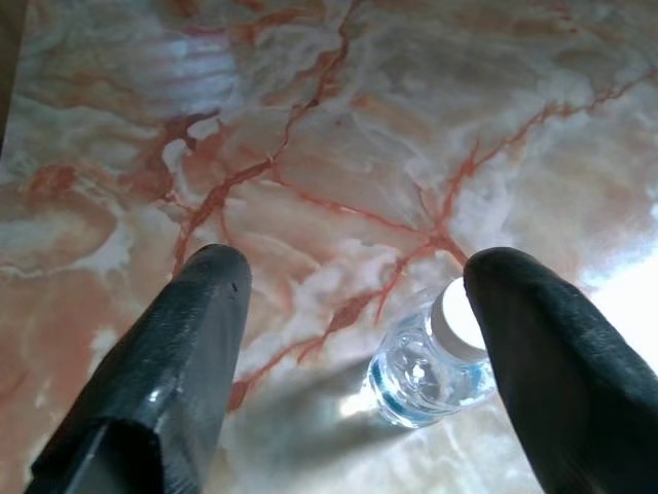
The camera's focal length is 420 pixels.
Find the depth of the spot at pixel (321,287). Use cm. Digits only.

29.0

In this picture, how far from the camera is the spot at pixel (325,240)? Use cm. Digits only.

30.7

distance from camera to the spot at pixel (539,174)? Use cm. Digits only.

34.2

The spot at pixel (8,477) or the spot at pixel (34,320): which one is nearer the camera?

spot at pixel (8,477)

